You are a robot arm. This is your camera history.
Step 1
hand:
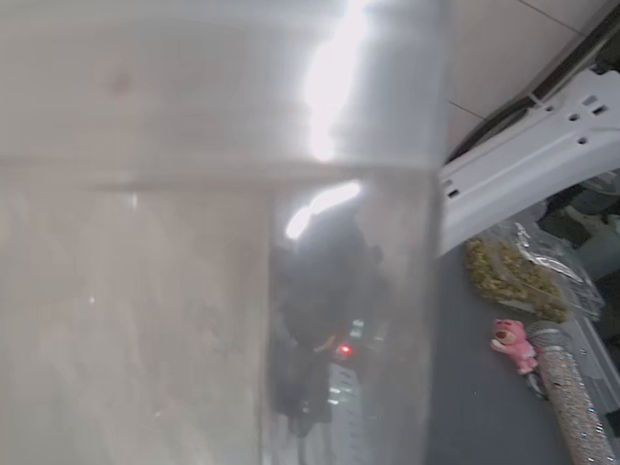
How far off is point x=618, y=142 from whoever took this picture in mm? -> Looks like 374 millimeters.
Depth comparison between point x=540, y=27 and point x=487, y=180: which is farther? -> Point x=540, y=27 is further away.
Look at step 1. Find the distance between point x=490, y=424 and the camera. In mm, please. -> About 608 millimeters.
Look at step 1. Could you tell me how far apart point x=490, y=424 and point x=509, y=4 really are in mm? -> I get 481 millimeters.
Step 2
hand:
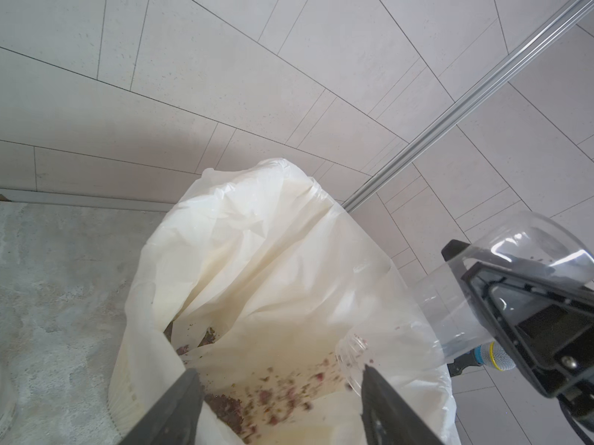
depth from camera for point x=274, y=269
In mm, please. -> Point x=274, y=269 sits about 323 millimeters away.
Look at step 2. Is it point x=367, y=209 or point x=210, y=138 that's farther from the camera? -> I think point x=367, y=209.
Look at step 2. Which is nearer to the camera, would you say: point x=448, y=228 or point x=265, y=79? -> The nearer one is point x=265, y=79.
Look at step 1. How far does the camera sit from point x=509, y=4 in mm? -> The depth is 651 millimeters.
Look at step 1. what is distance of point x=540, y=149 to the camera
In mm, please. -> Estimated at 391 millimeters.
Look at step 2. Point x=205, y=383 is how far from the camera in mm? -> I'd estimate 341 millimeters.
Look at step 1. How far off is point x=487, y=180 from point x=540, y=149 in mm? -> About 39 millimeters apart.
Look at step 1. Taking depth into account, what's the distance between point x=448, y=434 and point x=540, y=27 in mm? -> Roughly 488 millimeters.
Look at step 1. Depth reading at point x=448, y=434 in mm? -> Close to 560 millimeters.
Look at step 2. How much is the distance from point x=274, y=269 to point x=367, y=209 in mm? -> I get 617 millimeters.
